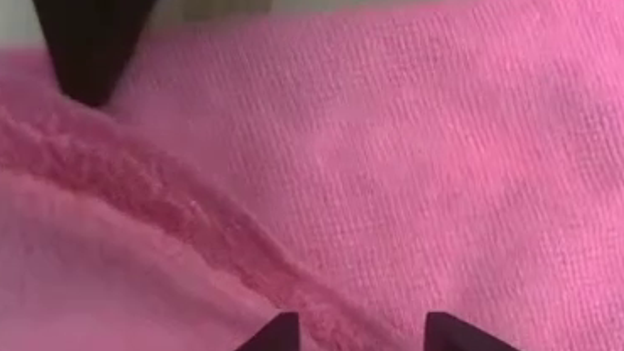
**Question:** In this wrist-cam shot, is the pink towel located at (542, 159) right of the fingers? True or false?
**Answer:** true

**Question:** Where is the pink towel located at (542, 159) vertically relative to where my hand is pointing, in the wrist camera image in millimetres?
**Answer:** 26 up

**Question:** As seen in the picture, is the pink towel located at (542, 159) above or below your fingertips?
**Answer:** above

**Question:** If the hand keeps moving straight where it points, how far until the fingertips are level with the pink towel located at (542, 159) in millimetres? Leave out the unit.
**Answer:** 40

